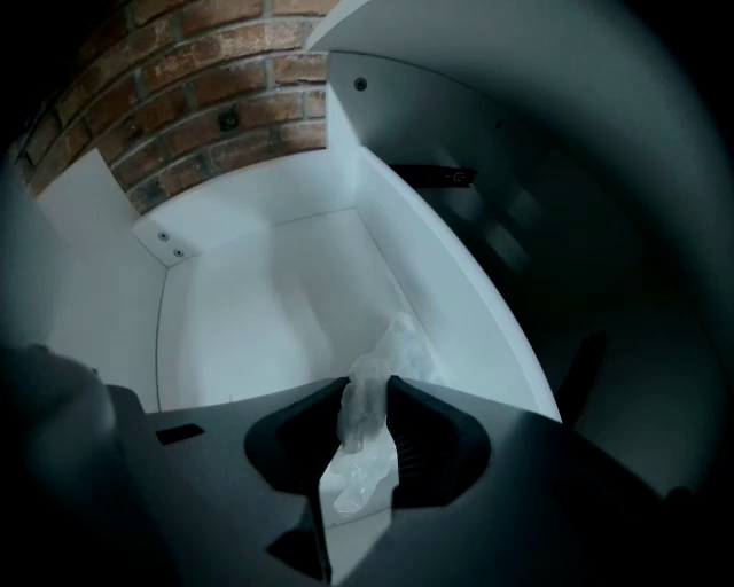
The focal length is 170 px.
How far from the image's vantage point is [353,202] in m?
0.213

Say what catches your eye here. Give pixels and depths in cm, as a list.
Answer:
- open white drawer [257,303]: 16.1 cm

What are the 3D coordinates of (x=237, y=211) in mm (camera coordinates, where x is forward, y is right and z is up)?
(158, -148, 91)

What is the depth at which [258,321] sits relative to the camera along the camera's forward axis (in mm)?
154

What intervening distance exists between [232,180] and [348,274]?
16.2 cm

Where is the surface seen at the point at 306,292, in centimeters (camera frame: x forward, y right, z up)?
(17.0, -6.3, 0.0)

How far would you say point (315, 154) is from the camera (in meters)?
0.157

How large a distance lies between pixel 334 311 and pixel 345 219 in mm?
120

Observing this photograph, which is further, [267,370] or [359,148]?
[359,148]

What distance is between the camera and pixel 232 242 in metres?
0.181

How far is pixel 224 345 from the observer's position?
0.139m

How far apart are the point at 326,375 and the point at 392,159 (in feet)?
0.872

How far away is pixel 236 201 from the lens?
0.149 metres

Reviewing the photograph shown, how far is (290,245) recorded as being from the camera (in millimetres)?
191

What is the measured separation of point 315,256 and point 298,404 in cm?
15.4

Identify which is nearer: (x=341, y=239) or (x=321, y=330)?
(x=321, y=330)

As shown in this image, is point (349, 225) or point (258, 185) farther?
point (349, 225)

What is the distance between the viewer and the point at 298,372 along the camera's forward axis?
0.454 feet
